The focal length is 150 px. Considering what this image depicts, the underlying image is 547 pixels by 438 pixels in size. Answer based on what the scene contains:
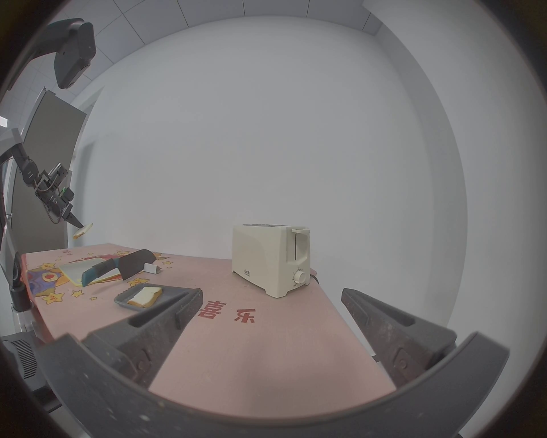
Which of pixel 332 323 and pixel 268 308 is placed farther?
pixel 268 308

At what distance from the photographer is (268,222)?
25.29 inches

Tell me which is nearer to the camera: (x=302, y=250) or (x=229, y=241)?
(x=302, y=250)

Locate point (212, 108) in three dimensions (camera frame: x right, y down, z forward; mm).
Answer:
(-320, -595, 655)

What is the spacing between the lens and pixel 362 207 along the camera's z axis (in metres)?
0.649

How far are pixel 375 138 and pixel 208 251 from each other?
104.0 centimetres

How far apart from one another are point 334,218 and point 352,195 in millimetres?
148

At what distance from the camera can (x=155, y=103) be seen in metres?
0.656

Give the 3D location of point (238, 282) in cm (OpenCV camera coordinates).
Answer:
(-9.4, 17.9, 39.5)

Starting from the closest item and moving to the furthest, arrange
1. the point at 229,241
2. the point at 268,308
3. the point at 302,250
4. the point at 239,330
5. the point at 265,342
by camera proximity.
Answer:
the point at 265,342 → the point at 239,330 → the point at 268,308 → the point at 302,250 → the point at 229,241

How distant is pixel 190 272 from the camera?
44.1 cm

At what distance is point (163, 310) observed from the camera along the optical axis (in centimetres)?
6.2

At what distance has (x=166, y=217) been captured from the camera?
644 millimetres

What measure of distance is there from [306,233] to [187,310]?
295 millimetres

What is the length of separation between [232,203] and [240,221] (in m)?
0.087

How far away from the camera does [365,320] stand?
0.069 metres

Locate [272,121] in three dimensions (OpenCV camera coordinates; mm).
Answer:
(4, -480, 656)

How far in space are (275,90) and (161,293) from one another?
0.996 m

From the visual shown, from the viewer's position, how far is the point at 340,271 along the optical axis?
25.23 inches

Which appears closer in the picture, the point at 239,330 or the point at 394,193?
the point at 239,330

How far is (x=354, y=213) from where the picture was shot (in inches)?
25.50

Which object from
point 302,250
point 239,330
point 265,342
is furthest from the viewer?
point 302,250

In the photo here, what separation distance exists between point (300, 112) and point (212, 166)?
1.708 feet
